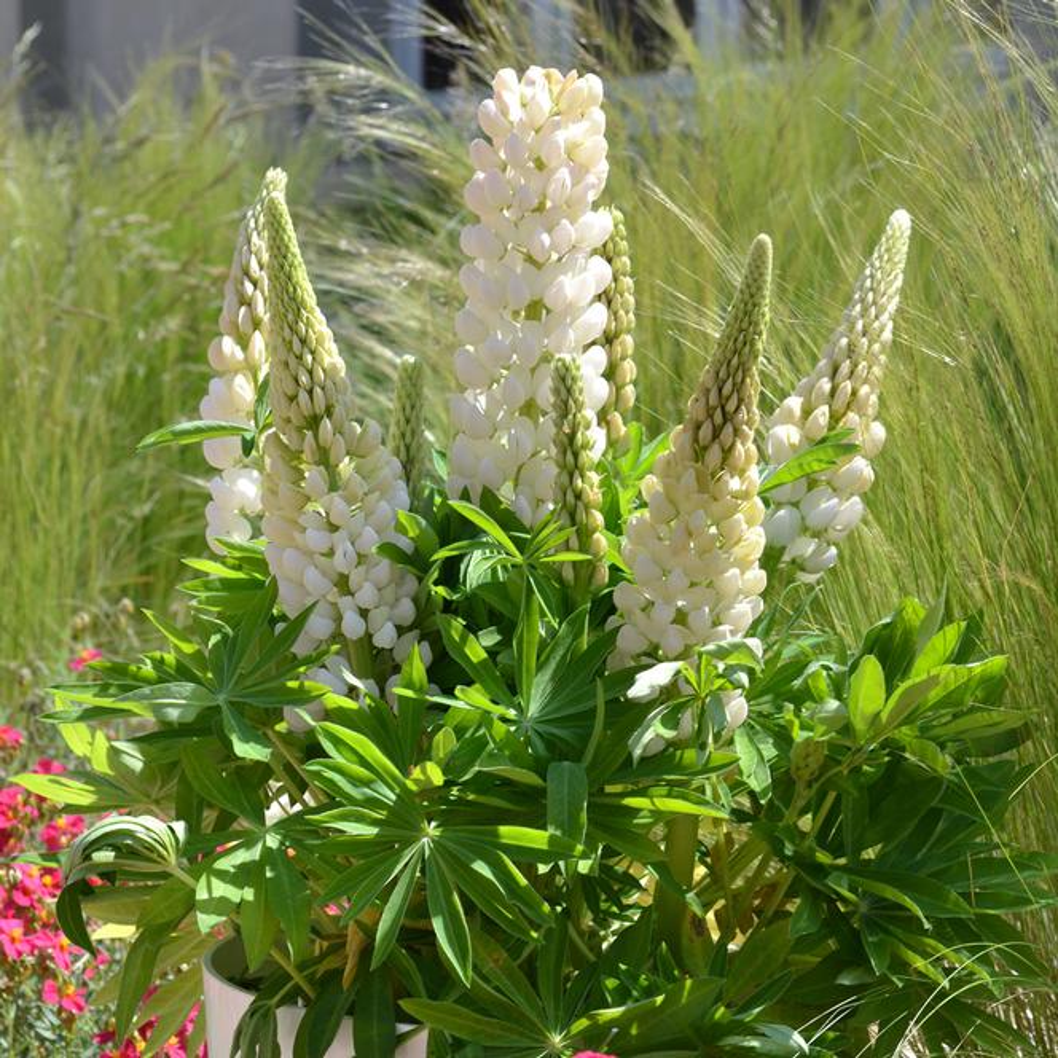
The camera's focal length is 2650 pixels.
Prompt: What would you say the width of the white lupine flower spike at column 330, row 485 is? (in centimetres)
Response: 5.8

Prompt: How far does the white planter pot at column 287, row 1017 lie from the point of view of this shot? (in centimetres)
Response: 120.2

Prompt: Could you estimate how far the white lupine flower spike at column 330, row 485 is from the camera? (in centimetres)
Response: 118.0

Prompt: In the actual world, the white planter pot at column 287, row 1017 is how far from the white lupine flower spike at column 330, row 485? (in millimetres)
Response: 243

